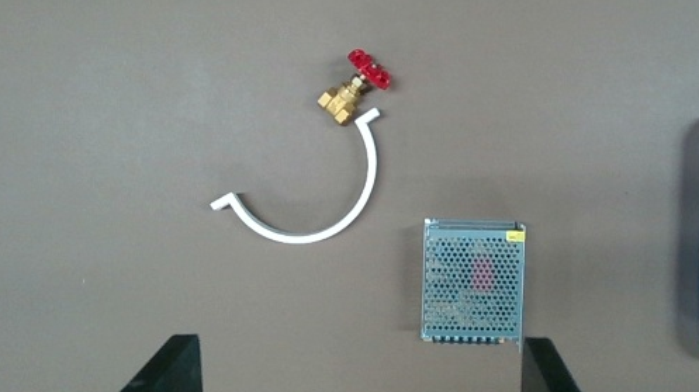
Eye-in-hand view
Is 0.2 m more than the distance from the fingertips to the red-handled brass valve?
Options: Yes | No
No
